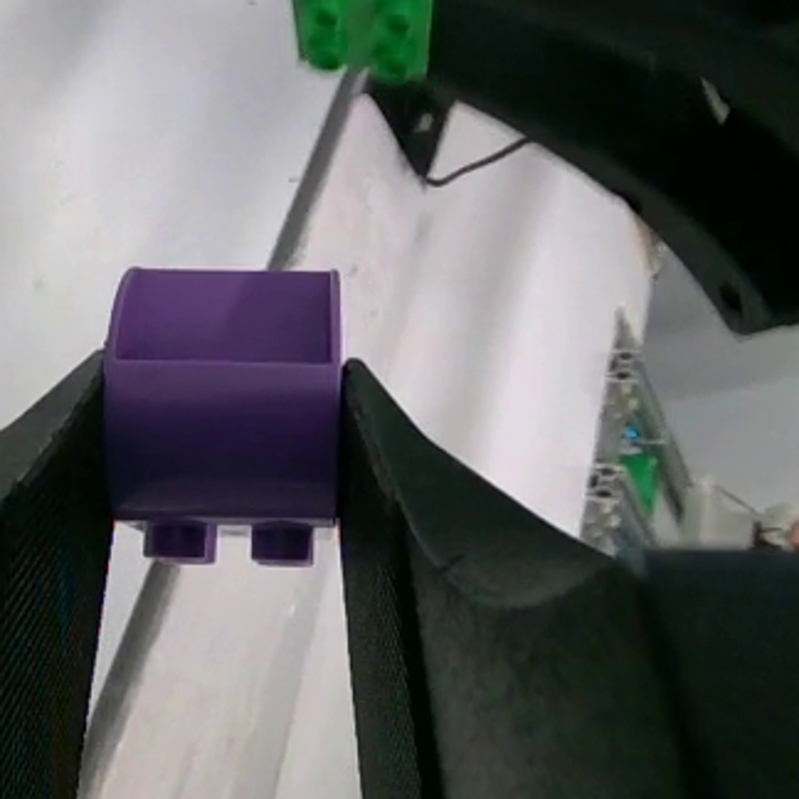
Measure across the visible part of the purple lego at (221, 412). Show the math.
True size: about 3.6 cm
Edge pixels: (220, 523), (224, 271)
Apparent size = sqrt((224 - 220)^2 + (523 - 271)^2) = 252 px
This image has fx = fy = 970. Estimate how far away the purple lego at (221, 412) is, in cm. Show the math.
Distance = focal length * true size / apparent size = 970 * 3.6 / 252 = 13.9 cm
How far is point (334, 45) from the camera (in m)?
0.222
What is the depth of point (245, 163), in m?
0.435
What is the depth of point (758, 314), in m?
0.214
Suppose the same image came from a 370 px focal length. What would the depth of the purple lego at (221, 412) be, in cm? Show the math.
Distance = focal length * true size / apparent size = 370 * 3.6 / 252 = 5.3 cm
